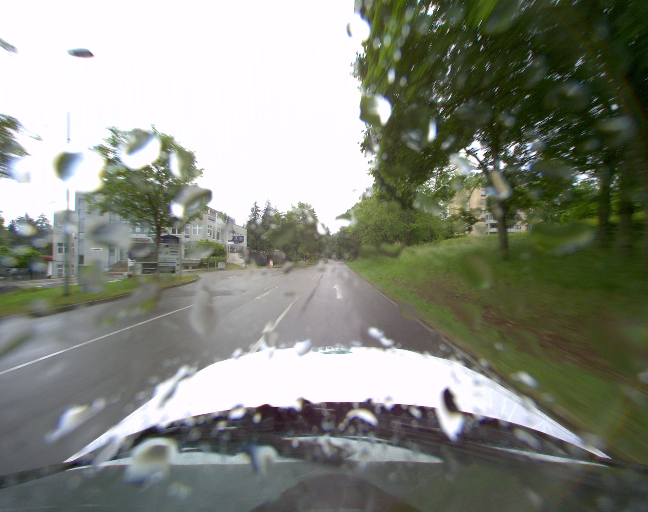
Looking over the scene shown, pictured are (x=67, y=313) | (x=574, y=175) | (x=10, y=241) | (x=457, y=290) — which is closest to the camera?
(x=67, y=313)

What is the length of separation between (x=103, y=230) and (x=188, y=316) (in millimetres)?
45634

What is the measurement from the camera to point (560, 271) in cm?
733

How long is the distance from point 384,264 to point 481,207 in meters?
11.9

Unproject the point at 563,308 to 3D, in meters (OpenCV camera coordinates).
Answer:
(5.12, 1.16, 5.29)

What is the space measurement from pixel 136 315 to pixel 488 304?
391 inches

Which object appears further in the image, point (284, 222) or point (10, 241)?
point (284, 222)

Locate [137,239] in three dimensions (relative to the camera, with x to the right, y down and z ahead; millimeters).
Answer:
(-29782, -2242, 37714)

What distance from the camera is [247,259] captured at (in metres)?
43.7

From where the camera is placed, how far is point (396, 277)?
16124mm

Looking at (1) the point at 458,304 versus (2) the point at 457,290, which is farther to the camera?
(2) the point at 457,290

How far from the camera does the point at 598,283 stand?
5491 millimetres

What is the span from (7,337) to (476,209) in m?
20.4

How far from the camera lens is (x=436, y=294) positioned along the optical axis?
10066 mm

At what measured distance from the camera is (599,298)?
16.5ft

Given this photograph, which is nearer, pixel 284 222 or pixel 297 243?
pixel 284 222

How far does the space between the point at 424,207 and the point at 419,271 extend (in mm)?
17728

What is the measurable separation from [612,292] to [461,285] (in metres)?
4.57

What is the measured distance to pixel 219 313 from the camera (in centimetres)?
667

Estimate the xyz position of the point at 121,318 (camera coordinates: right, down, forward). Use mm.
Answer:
(-5341, 1622, 6251)

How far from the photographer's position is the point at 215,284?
13.7 m

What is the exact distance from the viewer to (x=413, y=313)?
6416 millimetres

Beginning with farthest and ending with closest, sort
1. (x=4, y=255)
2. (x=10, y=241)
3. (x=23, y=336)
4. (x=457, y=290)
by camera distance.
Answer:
(x=4, y=255), (x=10, y=241), (x=457, y=290), (x=23, y=336)
